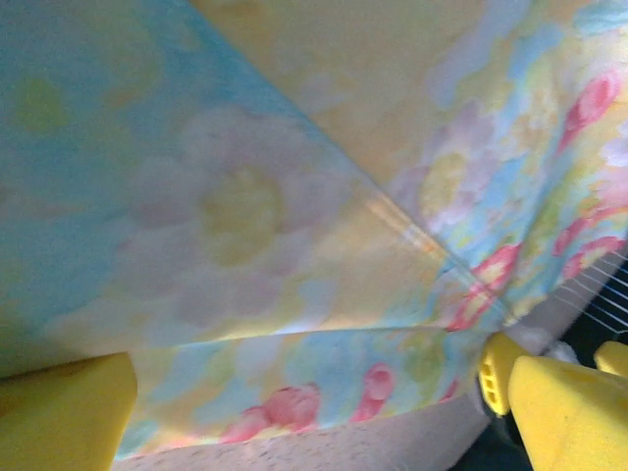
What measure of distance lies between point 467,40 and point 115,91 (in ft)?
0.323

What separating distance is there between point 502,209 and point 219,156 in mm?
130

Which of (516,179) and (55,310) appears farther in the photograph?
(516,179)

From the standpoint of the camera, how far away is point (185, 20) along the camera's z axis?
66mm

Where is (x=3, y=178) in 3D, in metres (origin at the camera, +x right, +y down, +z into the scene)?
(-0.051, -0.009, 0.063)

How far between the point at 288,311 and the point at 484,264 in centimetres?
11.2

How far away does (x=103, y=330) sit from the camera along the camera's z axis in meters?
0.088

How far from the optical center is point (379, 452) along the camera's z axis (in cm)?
29.9

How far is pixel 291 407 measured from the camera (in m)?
0.135

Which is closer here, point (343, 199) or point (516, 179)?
point (343, 199)

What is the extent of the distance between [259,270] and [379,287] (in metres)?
0.052

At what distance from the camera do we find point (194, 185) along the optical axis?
8.4 centimetres

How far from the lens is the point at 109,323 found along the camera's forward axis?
0.288 feet

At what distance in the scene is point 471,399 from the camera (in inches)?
16.40

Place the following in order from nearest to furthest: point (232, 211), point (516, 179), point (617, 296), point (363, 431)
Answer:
point (232, 211)
point (516, 179)
point (363, 431)
point (617, 296)

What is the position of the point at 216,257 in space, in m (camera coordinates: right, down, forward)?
(-0.025, 0.006, 0.097)

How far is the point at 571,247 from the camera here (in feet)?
0.852
